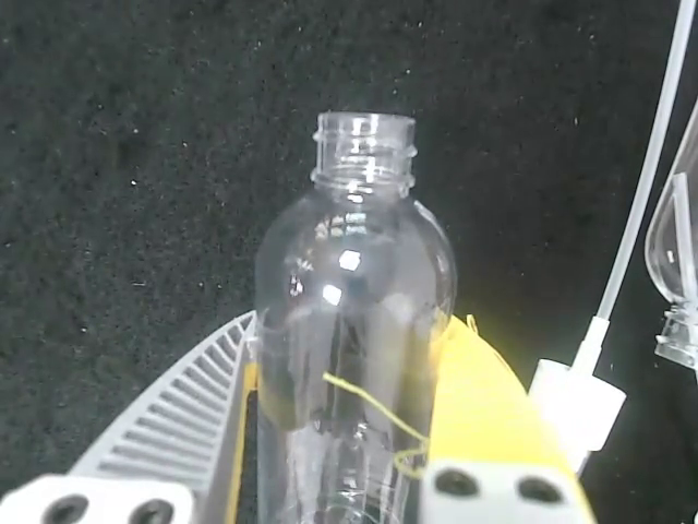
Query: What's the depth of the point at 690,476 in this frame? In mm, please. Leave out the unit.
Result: 152
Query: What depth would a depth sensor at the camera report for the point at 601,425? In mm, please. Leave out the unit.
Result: 135
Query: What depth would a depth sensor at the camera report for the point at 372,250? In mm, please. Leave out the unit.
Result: 106
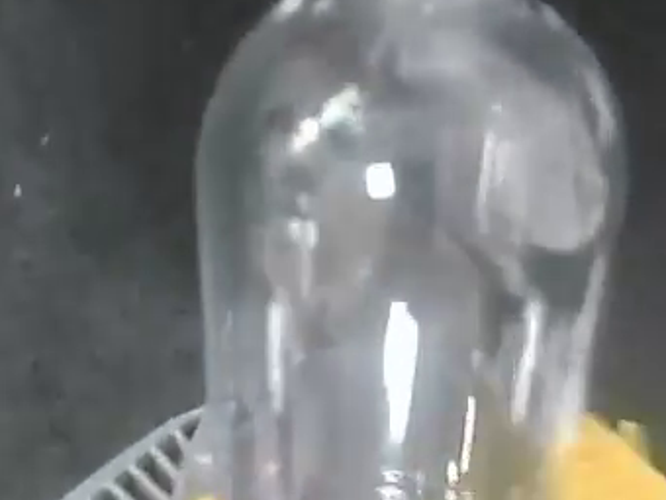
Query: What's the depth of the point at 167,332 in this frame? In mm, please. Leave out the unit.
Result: 145
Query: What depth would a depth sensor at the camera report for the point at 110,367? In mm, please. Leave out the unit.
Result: 146
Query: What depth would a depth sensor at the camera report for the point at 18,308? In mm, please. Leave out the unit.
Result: 140
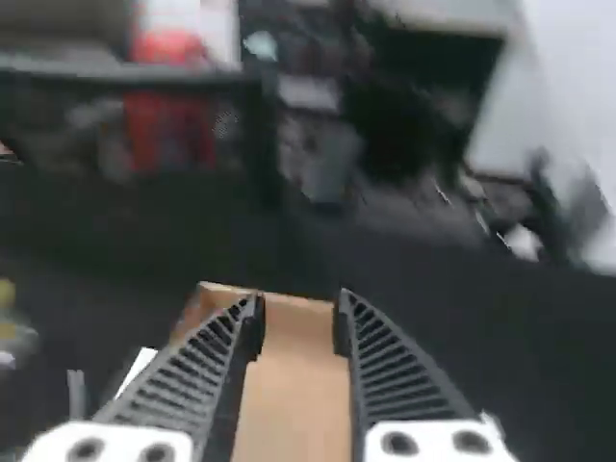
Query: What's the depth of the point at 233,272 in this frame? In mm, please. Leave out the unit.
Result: 424
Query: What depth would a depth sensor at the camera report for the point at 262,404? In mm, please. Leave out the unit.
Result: 332
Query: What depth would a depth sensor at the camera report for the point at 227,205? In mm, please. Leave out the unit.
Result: 495
